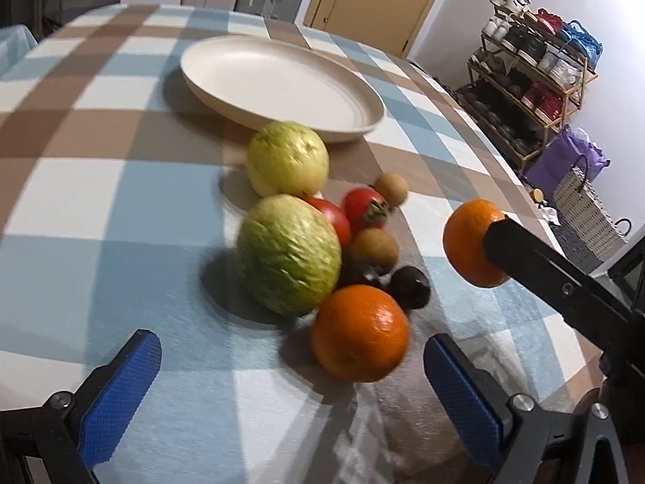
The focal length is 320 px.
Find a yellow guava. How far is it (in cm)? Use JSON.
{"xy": [288, 160], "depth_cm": 20.2}
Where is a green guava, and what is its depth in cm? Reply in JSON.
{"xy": [287, 259], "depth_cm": 15.2}
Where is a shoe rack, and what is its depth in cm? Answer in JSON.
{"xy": [537, 63], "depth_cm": 129.0}
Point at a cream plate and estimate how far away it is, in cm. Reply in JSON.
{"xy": [279, 86], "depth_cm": 36.5}
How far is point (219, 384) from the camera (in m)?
0.151
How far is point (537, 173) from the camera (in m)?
1.413
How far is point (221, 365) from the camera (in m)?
0.158
